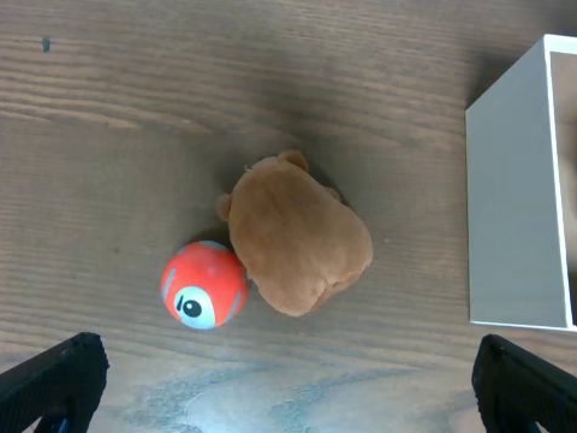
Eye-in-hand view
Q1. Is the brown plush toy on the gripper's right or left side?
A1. Right.

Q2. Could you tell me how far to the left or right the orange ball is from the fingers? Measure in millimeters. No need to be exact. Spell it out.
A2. Left: forty-nine millimetres.

